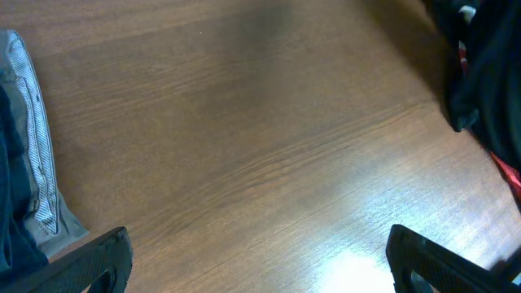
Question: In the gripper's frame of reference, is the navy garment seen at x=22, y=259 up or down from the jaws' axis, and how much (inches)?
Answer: 5 down

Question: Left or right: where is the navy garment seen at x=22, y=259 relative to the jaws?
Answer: left

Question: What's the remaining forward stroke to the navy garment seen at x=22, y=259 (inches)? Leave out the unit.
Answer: 4

